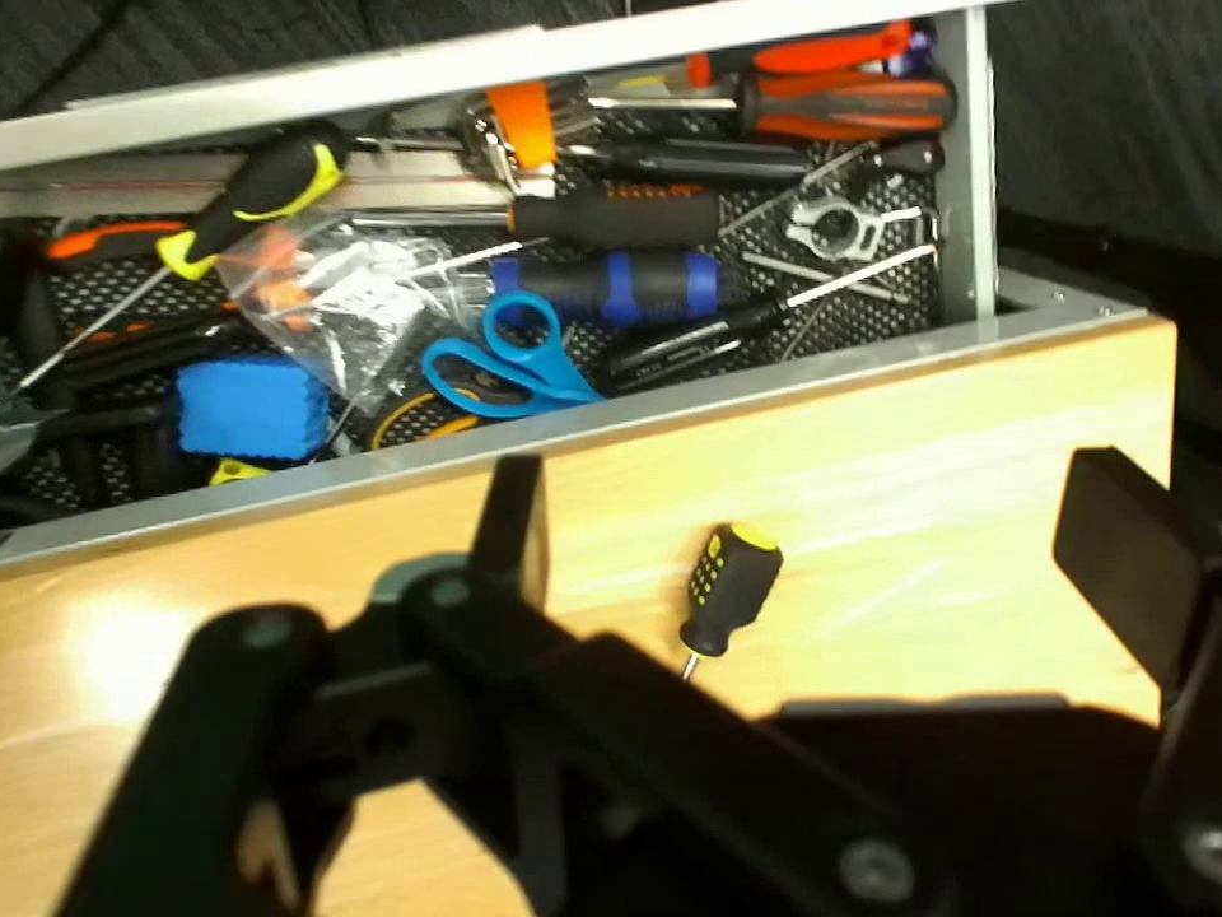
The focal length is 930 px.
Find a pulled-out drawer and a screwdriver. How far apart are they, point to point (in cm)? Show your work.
Pulled-out drawer: pixel (976, 180), depth ≈ 48.2 cm
Screwdriver: pixel (732, 589), depth ≈ 40.9 cm
Gap in the image plane ≈ 24.0 cm
Depth gap = 48.2 - 40.9 = 7.3 cm
Distance = √(gap in the image plane² + depth gap²) = √(24.0² + 7.3²) = 25.1 cm
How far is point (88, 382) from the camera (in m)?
0.46
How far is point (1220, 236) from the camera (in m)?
1.42
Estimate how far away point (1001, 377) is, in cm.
42.0
